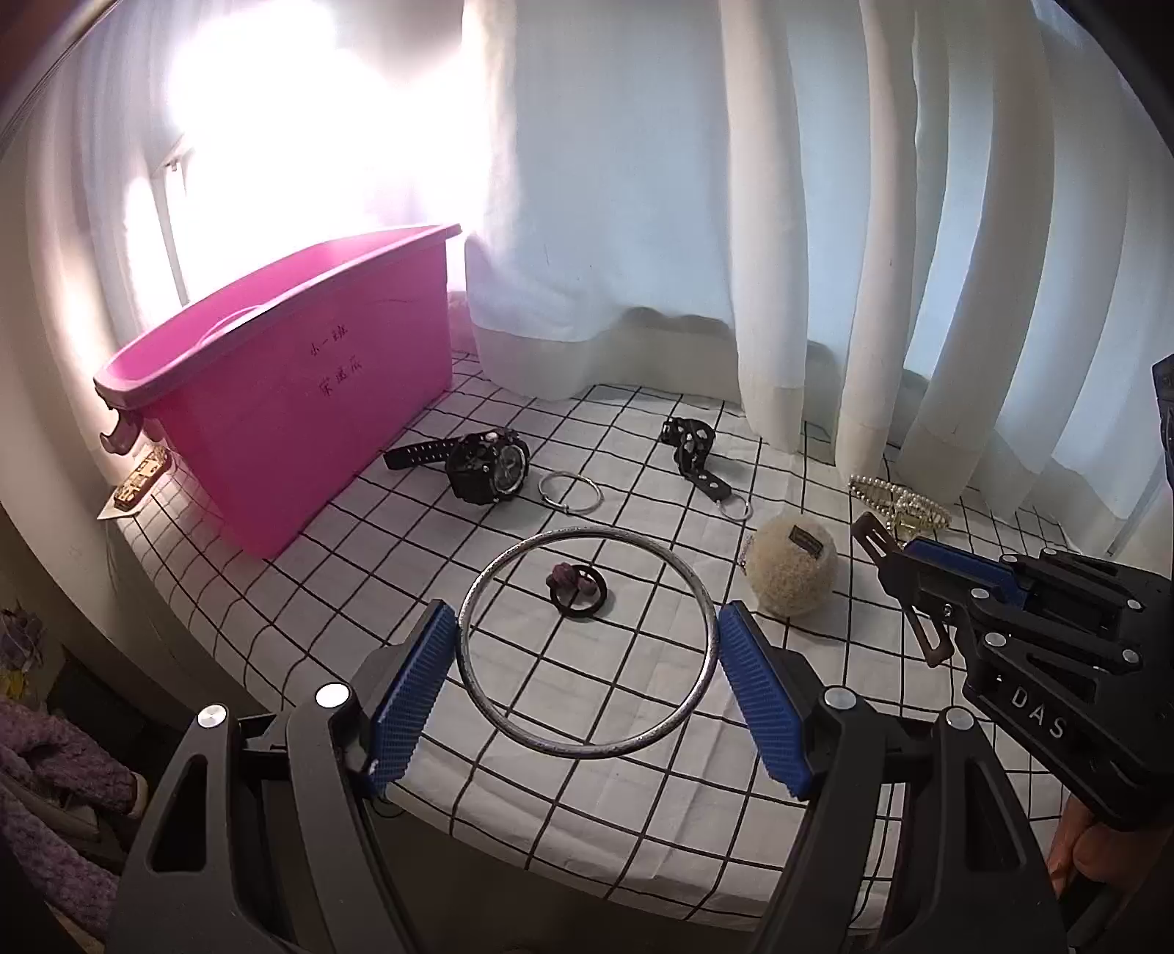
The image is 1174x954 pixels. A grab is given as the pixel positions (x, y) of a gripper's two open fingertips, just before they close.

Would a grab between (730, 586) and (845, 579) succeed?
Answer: Yes

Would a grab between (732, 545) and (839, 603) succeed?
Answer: Yes

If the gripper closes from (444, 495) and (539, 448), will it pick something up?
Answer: Yes

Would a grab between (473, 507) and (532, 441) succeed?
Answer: Yes

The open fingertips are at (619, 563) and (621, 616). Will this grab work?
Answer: No

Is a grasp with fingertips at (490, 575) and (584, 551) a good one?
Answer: No

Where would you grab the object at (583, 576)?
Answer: [[523, 591], [619, 566]]

